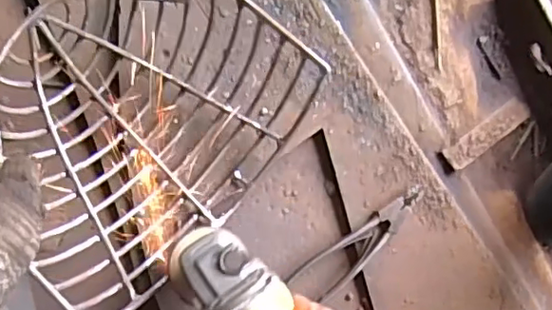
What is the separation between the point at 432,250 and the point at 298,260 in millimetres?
133

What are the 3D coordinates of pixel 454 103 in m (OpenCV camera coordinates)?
(0.182, -0.052, 0.644)

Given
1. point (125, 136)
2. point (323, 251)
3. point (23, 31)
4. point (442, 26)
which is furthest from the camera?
point (442, 26)

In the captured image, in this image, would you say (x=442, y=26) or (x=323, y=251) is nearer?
(x=323, y=251)

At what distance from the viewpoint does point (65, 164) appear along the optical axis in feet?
1.61

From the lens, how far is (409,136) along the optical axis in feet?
1.97

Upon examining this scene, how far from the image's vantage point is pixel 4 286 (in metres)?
0.36

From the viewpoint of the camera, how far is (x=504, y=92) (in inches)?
26.79

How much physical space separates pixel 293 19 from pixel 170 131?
157 millimetres

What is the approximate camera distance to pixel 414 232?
596mm

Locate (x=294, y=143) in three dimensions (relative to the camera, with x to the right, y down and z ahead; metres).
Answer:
(0.016, -0.011, 0.575)

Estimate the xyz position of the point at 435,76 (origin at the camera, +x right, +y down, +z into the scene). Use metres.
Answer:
(0.161, -0.079, 0.641)

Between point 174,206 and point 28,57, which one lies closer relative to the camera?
point 28,57

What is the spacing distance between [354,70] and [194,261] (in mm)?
246

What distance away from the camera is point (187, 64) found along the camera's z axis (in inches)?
21.61

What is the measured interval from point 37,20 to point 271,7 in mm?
218

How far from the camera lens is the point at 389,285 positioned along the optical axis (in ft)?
1.94

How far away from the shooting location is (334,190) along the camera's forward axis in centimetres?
58.7

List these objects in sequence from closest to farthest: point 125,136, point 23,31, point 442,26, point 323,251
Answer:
1. point 23,31
2. point 125,136
3. point 323,251
4. point 442,26

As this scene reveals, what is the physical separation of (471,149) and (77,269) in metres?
0.41

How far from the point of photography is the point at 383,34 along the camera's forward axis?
0.62 metres

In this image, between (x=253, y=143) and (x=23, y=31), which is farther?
(x=253, y=143)

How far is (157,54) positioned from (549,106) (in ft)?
1.44
